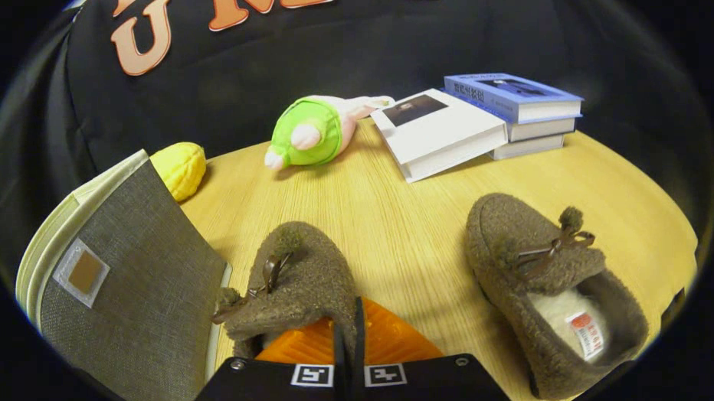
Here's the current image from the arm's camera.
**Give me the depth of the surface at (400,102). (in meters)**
0.496 meters.

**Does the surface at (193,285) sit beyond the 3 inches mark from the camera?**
Yes.

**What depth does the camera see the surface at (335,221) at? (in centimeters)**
29.2 centimeters.

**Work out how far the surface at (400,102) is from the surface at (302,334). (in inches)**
20.4 inches.

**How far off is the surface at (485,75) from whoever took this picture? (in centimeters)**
41.9 centimeters.

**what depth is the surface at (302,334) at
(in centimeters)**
9.8 centimeters.

